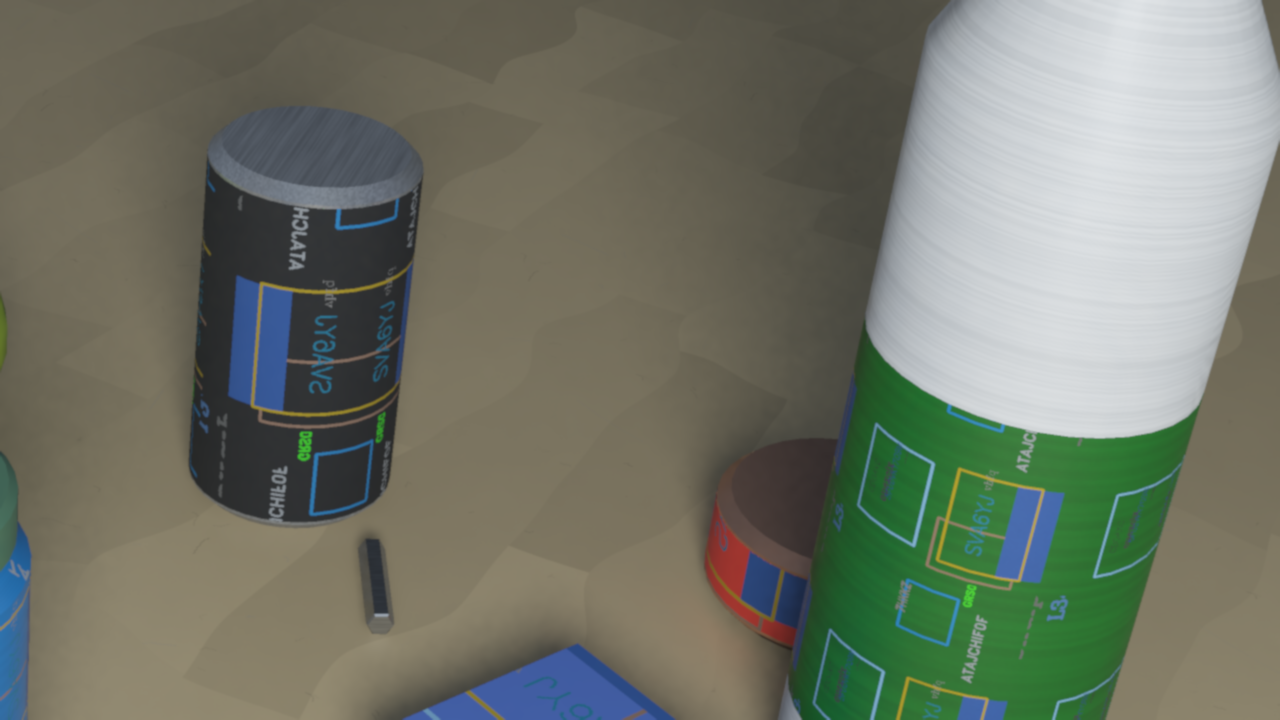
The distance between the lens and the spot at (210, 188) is 28.7 inches.
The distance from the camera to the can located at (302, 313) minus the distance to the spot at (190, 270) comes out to -7.2 inches.
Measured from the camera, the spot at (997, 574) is 23.6 inches away.
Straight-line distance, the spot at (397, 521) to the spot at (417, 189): 4.6 inches.
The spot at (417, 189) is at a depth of 28.9 inches.
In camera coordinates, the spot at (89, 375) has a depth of 32.8 inches.
